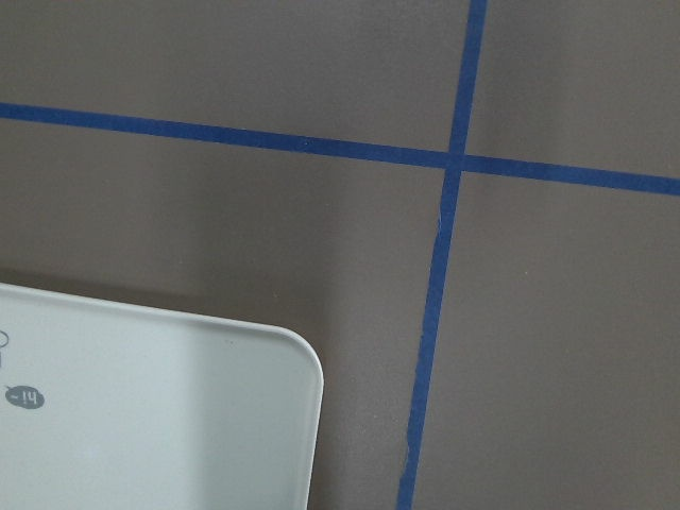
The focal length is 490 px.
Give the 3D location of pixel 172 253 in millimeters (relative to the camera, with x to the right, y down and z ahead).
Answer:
(-110, 0, 321)

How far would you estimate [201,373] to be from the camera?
324 millimetres

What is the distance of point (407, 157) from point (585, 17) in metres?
0.131

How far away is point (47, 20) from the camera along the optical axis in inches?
12.29

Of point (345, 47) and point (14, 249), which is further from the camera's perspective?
point (14, 249)

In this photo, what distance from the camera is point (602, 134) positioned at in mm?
293

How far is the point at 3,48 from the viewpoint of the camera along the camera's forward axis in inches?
12.45

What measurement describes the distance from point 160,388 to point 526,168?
0.274 m

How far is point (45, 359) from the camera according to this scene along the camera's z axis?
33.2 cm

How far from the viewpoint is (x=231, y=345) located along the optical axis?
0.320m

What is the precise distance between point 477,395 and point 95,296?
26.0cm

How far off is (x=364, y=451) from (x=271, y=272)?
133 millimetres

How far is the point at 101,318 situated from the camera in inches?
12.81

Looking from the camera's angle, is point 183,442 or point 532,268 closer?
point 532,268

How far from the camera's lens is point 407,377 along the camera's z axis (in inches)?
12.50

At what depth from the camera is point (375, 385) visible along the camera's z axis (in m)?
0.320

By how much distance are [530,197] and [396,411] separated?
161 millimetres

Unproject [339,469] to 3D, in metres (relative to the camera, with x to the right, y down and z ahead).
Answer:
(-0.001, 0.144, 0.327)

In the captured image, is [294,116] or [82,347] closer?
[294,116]

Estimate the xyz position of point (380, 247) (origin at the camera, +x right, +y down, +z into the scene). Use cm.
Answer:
(2.6, -0.4, 31.0)
